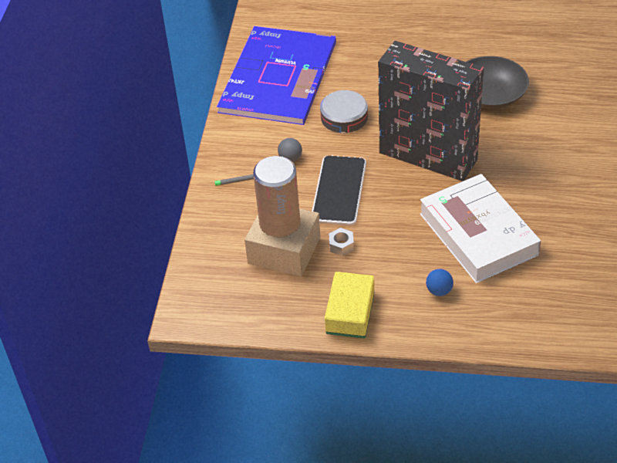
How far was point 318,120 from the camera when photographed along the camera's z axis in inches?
87.23

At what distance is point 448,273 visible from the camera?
1906mm

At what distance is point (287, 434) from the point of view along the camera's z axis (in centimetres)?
277.8

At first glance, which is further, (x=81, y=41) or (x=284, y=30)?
(x=284, y=30)

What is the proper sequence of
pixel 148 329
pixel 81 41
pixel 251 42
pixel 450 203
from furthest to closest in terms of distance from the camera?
pixel 148 329 > pixel 251 42 > pixel 81 41 > pixel 450 203

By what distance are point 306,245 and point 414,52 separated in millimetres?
363

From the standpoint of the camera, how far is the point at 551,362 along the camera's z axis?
182.8 cm

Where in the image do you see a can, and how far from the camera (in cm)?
[277,196], 187.4 cm

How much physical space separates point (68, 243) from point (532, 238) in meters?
0.808

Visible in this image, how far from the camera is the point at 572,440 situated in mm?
2728

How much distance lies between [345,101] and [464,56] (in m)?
0.276

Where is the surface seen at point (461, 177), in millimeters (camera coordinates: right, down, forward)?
(260, -91, 2087)

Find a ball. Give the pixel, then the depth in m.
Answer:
(290, 149), 2.115 m

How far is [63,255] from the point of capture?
2145 mm

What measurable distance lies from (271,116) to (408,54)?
32.5cm

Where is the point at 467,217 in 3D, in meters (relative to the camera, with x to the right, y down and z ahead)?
(0.257, -0.022, 1.987)

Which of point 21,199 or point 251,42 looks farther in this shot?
point 251,42

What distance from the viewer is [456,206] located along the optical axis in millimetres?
2006

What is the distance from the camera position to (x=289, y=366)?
9.531 feet
